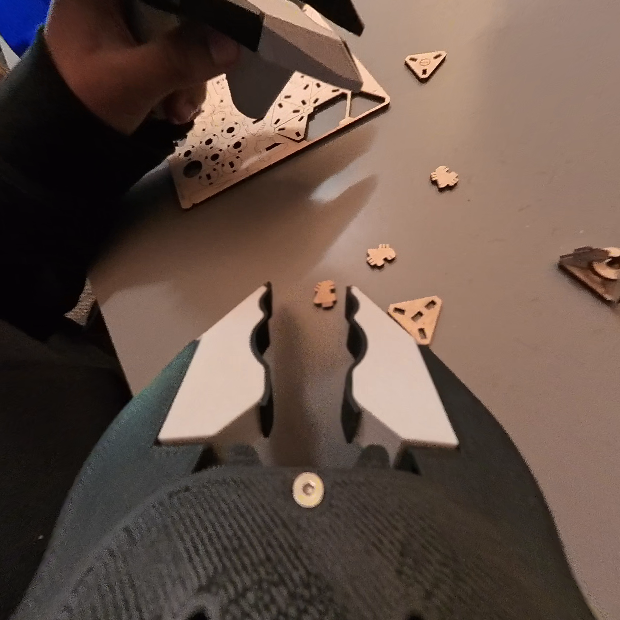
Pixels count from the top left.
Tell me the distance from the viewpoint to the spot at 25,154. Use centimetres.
16.5 centimetres
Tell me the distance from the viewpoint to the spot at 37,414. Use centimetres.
14.8 centimetres
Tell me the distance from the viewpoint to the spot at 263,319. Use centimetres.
10.3 centimetres
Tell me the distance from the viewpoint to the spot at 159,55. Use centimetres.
13.2 centimetres
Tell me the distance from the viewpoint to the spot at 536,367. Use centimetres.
13.0 centimetres
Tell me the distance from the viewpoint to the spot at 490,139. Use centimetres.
17.4 centimetres
